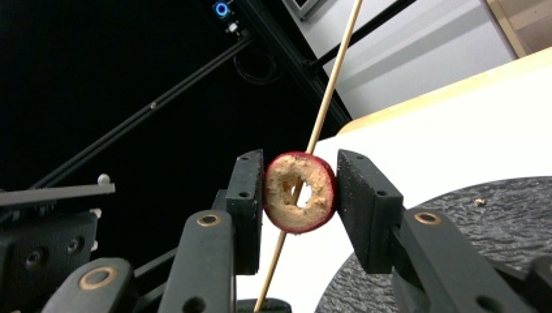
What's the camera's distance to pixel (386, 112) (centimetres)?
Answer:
53.5 centimetres.
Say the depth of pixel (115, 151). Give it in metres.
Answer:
1.135 metres.
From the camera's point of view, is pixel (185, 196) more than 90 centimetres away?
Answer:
Yes.
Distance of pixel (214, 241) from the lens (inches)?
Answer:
2.4 inches.
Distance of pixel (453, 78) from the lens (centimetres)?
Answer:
134.8 centimetres.
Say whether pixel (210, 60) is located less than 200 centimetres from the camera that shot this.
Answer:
Yes.
